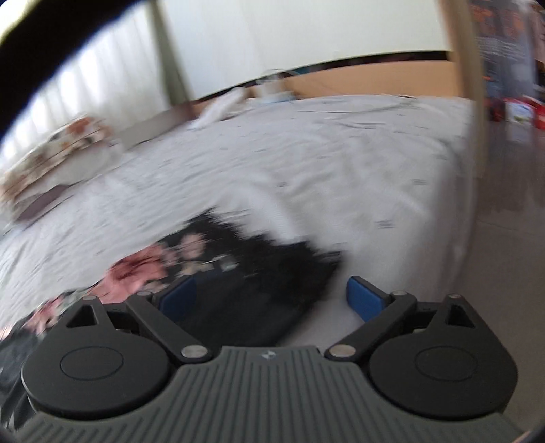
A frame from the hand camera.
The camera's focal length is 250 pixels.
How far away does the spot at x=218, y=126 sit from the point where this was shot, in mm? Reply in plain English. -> The estimated depth of the spot at x=218, y=126 from the camera is 849 millimeters.
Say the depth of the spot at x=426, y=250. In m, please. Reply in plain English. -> The spot at x=426, y=250 sits 0.164 meters from the camera.
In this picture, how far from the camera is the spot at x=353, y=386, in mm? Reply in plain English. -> The spot at x=353, y=386 appears at a camera distance of 44 millimeters.
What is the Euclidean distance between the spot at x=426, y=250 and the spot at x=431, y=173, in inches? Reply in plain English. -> The segment joining the spot at x=426, y=250 and the spot at x=431, y=173 has a length of 4.4 inches.
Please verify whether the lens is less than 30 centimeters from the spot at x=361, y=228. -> yes
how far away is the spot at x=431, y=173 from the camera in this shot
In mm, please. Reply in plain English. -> In camera coordinates, the spot at x=431, y=173 has a depth of 232 millimeters.
